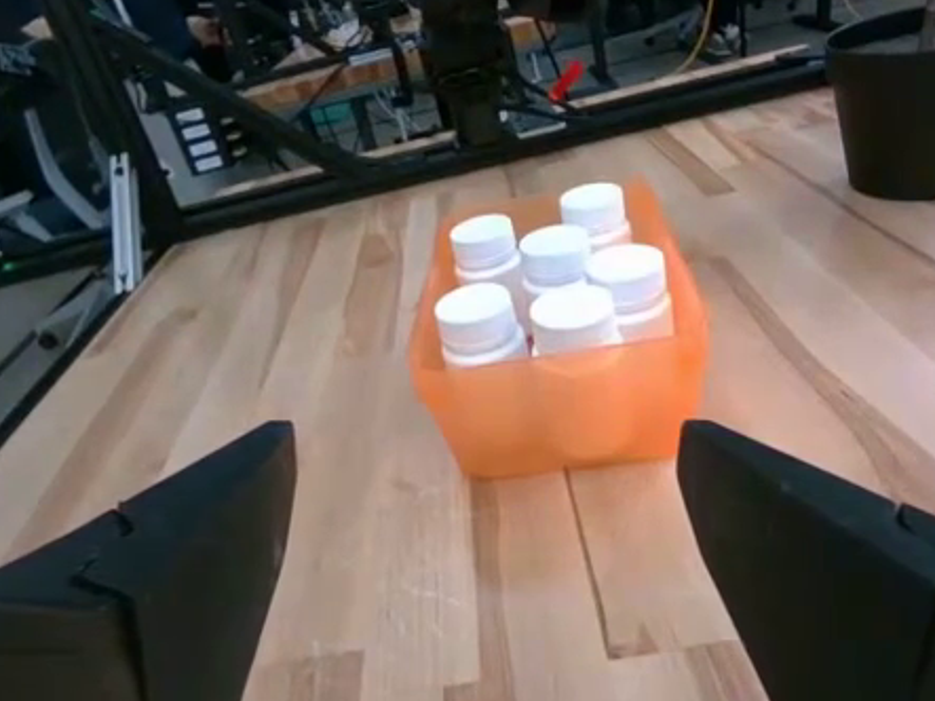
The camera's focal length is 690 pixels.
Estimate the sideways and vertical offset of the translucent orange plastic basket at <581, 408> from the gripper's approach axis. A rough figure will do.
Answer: Move 2 in to the right and 3 in down.
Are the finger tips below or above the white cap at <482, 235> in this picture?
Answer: The finger tips appear below the white cap at <482, 235> in the picture.
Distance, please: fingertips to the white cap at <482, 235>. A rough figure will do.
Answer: About 10 in straight-line.
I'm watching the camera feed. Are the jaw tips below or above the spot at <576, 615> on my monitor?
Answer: In the shot, the jaw tips are above the spot at <576, 615>.
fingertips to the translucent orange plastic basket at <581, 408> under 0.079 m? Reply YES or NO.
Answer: NO
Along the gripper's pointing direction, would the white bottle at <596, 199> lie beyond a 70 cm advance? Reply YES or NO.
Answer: NO
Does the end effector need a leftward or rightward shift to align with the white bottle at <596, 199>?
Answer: Pretty sure it's right.
